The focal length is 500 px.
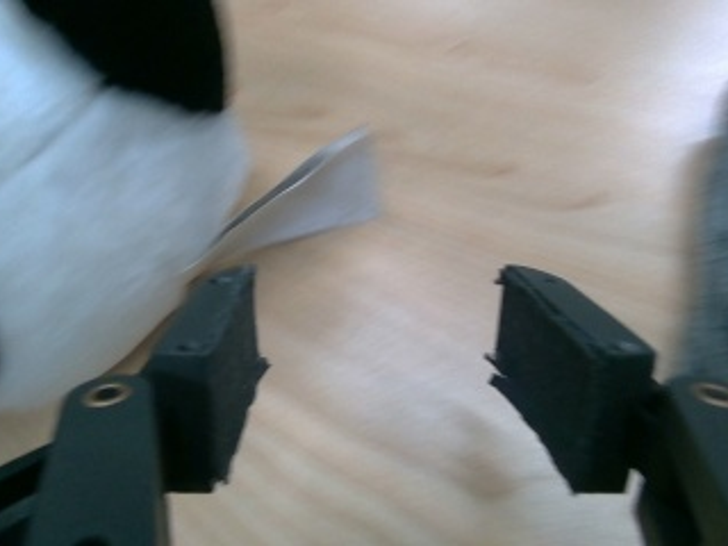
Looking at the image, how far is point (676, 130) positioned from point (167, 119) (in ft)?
0.60

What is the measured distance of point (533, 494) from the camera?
5.26 inches

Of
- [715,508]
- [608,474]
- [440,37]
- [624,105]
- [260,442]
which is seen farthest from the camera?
[440,37]

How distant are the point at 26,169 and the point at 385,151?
5.08 inches

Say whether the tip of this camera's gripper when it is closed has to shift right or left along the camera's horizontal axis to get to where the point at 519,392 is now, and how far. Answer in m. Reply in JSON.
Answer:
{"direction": "right", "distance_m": 0.027}

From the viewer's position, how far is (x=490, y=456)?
0.14 meters

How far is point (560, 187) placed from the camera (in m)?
0.18

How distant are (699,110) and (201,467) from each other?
21.7 cm

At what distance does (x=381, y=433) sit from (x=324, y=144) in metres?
0.12

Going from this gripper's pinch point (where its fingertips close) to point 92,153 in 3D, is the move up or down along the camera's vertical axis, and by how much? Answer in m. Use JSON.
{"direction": "up", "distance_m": 0.038}

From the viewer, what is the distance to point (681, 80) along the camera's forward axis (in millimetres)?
203

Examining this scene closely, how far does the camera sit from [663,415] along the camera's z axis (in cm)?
7.0

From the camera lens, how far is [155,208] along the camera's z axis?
0.439 ft

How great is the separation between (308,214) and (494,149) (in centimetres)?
7.8

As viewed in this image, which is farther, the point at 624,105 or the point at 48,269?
the point at 624,105

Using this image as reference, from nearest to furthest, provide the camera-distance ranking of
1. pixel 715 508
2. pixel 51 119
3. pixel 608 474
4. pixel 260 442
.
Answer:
pixel 715 508 < pixel 608 474 < pixel 51 119 < pixel 260 442

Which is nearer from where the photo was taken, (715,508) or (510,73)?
(715,508)

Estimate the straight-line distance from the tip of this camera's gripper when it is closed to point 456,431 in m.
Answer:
0.06

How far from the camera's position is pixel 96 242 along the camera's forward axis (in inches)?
5.00

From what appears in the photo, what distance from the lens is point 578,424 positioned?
7.7cm

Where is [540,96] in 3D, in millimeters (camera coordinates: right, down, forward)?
(73, -74, 209)

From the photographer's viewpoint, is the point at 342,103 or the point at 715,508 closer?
the point at 715,508

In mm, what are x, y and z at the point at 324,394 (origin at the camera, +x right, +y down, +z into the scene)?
(-13, 38, 155)

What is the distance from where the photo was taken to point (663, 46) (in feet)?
0.70

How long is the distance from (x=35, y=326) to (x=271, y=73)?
6.61 inches

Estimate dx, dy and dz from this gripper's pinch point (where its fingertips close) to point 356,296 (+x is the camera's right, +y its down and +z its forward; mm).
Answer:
(-6, 2, 58)

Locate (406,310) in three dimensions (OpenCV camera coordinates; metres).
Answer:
(0.014, 0.013, 0.166)
